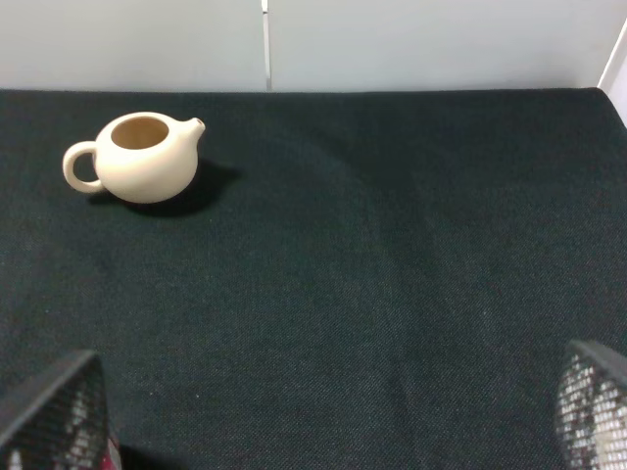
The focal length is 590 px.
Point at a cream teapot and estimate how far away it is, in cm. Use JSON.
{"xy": [141, 156], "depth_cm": 49.3}
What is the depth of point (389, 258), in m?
0.50
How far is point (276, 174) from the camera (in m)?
0.57
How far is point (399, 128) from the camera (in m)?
0.62
